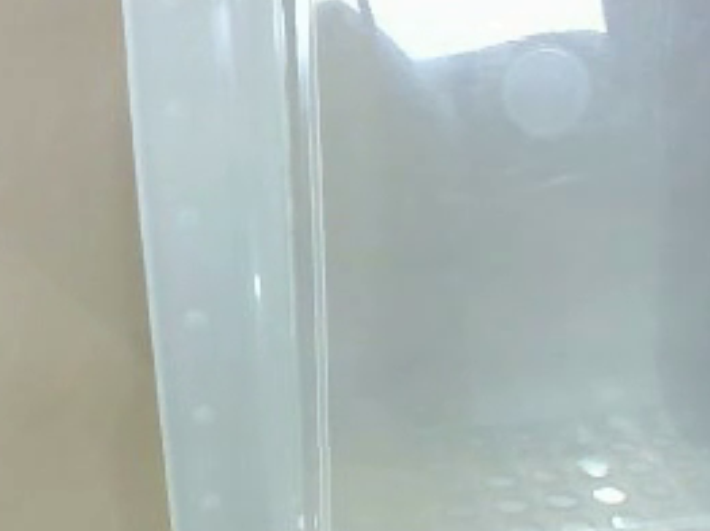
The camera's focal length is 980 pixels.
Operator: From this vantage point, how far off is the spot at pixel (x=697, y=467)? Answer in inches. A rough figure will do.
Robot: 9
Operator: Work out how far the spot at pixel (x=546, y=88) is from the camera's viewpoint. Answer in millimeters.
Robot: 200
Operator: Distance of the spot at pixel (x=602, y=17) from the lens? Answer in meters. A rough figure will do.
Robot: 0.20
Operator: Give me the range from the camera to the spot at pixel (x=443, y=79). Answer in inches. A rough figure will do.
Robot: 8
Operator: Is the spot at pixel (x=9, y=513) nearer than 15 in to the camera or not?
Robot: Yes
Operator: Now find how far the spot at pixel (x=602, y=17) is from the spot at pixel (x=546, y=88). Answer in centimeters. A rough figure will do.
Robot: 2
